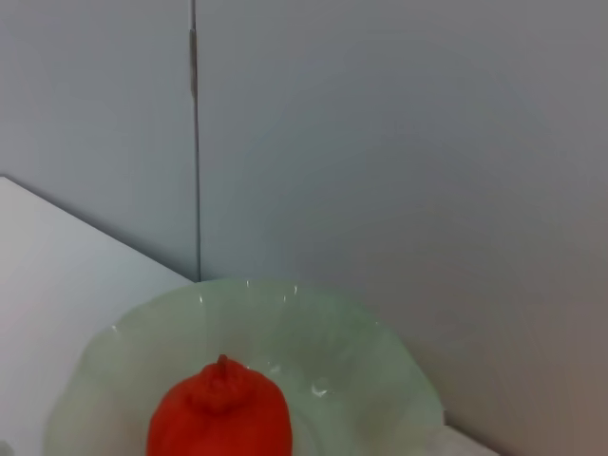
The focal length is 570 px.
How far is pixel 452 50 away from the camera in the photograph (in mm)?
297

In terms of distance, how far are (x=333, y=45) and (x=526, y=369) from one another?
0.741 ft

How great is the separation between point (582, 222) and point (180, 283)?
1.080 ft

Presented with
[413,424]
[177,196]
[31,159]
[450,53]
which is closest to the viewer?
[450,53]

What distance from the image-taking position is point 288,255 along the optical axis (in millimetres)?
433

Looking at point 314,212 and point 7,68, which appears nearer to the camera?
point 314,212

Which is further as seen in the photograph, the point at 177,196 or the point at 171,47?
the point at 177,196

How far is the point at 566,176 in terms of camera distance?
0.29 meters

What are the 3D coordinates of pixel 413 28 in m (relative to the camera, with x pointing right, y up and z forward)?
(0.054, 0.105, 0.303)

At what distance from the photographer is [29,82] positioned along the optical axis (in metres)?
0.52

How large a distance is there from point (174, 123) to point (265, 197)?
3.68 inches

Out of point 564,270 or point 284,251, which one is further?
point 284,251

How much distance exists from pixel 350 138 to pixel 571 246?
0.14 m

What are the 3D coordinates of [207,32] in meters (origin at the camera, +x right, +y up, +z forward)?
(-0.068, 0.131, 0.385)

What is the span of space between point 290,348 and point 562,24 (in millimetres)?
271

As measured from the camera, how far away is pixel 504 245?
327mm

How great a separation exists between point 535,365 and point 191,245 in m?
0.29

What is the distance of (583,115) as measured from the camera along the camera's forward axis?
0.903ft

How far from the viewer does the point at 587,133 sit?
0.28 metres

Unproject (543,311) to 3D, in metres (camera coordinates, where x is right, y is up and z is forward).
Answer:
(0.133, -0.047, 0.330)

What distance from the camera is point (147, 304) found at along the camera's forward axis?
0.38 m

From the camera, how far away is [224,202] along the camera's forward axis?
449mm

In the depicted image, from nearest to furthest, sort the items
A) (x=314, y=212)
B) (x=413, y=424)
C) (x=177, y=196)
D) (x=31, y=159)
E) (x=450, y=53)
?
1. (x=450, y=53)
2. (x=413, y=424)
3. (x=314, y=212)
4. (x=177, y=196)
5. (x=31, y=159)
